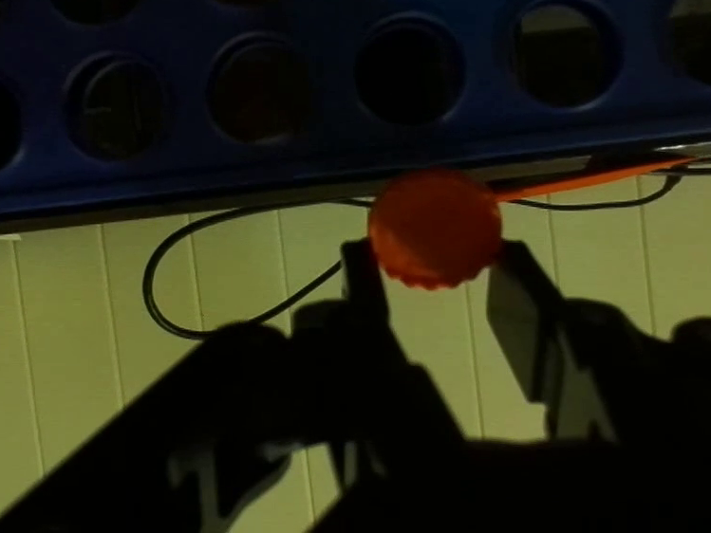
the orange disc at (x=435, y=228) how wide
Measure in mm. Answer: Around 30 mm.
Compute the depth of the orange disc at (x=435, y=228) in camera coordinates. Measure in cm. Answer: Around 15.9 cm.
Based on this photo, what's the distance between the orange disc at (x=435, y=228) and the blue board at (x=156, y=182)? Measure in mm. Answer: Around 66 mm.
